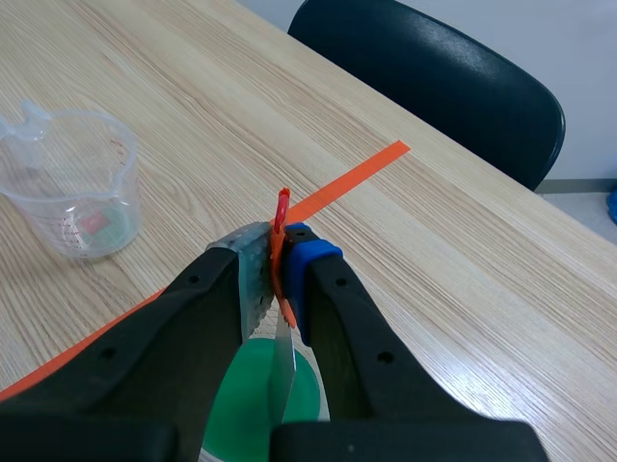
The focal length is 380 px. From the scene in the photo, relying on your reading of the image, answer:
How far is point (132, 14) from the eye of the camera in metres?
0.55

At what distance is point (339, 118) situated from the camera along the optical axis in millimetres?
463

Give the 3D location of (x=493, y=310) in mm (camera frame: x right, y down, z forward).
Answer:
(155, 71, 325)

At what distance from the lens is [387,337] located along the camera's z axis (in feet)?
0.23

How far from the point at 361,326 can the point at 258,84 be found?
18.40 inches

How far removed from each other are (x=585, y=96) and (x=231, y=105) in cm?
118.7

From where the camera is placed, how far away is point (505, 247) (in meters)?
0.37

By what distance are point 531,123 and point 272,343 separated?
396 mm

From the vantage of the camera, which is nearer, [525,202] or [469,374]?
[469,374]

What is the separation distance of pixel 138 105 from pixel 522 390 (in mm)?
467

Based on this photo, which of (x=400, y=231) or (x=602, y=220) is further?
(x=602, y=220)

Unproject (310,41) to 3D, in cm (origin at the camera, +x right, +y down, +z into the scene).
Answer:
(-0.5, -28.7, 57.5)

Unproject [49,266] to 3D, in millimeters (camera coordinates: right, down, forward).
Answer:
(-207, 29, 292)

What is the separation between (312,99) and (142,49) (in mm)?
239

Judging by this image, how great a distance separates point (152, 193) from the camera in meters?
0.35

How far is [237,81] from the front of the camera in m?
0.48

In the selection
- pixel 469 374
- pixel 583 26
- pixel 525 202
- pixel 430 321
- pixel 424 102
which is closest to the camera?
pixel 469 374

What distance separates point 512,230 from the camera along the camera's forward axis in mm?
388

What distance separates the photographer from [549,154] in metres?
0.43

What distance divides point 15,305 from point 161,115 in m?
0.24

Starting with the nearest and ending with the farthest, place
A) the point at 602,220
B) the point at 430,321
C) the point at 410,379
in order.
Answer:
the point at 410,379 → the point at 430,321 → the point at 602,220

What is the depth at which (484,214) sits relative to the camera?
397mm
